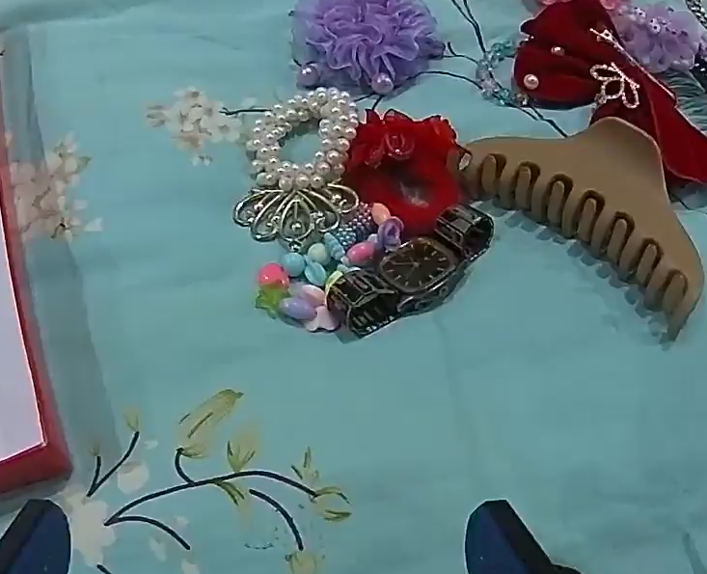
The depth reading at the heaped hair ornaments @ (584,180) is 22.7 centimeters.
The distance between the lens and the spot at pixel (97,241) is 22.6 centimeters.
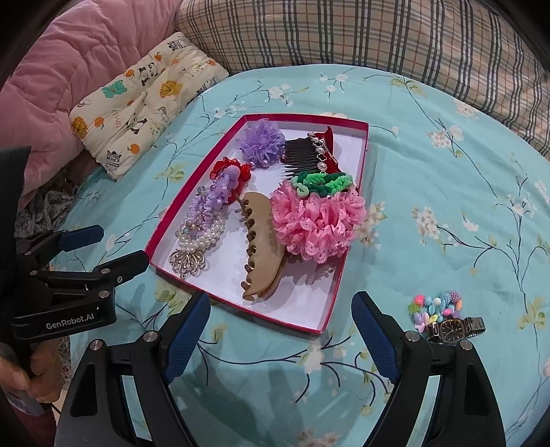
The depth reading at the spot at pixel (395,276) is 18.2 centimeters.
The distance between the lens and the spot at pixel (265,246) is 18.9 centimeters.
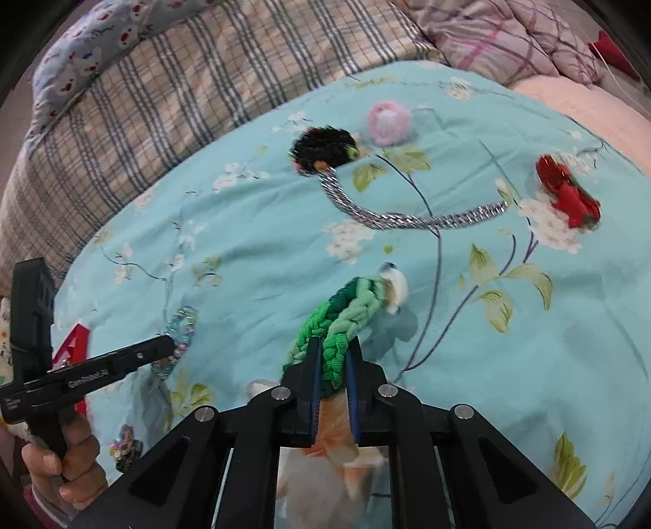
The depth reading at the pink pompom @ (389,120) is 19.3 centimeters.
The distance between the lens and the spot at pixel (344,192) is 19.5 centimeters.
